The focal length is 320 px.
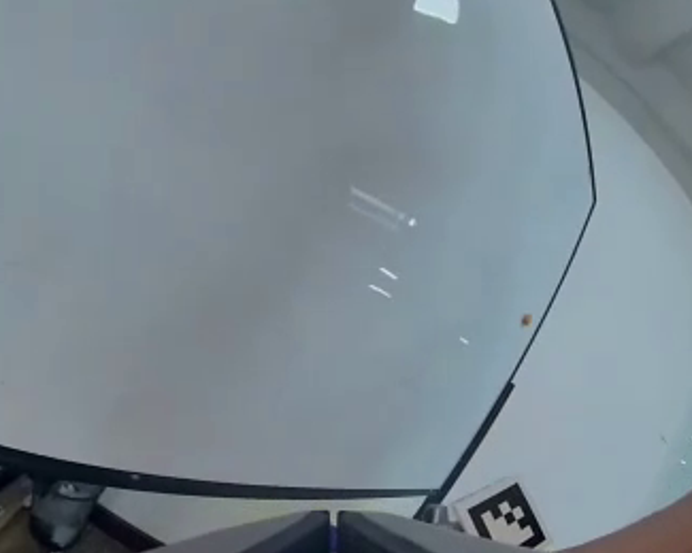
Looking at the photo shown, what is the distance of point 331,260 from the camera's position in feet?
1.001

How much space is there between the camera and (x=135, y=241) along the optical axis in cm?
19.9

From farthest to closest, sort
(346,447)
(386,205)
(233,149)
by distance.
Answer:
1. (346,447)
2. (386,205)
3. (233,149)

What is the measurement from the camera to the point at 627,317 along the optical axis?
105.4 cm

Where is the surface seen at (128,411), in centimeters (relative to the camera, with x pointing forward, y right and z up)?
(21.2, -17.5, -10.0)

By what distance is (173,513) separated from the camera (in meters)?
0.858

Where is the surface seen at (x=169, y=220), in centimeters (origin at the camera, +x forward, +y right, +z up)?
(21.1, -12.1, 4.3)

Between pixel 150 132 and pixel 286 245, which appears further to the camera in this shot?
pixel 286 245

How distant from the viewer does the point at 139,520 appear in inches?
32.30

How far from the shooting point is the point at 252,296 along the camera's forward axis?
264 mm

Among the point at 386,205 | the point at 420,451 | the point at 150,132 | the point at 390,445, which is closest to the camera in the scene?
the point at 150,132

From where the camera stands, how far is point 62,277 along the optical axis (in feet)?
0.563

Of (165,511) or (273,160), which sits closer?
(273,160)

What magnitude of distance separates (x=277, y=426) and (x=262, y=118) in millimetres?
288

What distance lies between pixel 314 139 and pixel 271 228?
0.268ft

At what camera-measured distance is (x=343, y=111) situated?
0.276 metres

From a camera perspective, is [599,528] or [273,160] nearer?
[273,160]

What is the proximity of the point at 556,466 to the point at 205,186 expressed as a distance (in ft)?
4.675

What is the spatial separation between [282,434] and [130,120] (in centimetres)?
31.4

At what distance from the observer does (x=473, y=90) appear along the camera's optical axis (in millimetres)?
372

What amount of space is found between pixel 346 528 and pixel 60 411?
0.235 metres

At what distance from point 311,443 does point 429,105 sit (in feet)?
1.333

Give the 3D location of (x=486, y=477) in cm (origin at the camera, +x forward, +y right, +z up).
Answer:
(96.0, 52.4, -71.1)
